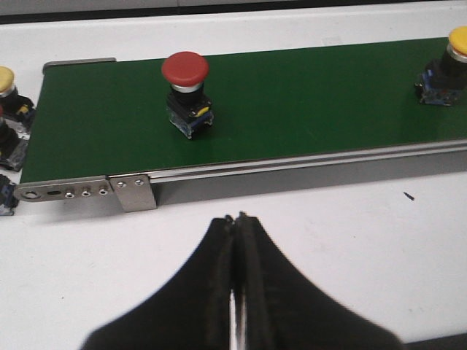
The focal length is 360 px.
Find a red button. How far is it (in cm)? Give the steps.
Position in the image: (185, 68)
Edge pixels: (161, 69), (208, 69)
Size in pixels = 208 - 161 = 47 px
Actual size: about 3.9 cm
Distance = focal length * actual size / size in pixels = 360 * 3.9 / 47 = 29.9 cm
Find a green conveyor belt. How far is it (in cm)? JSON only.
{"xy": [338, 98], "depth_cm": 38.4}
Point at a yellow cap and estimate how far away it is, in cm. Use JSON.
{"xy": [7, 76], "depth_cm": 38.0}
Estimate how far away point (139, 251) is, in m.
0.359
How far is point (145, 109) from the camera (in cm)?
36.7
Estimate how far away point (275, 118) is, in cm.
36.6
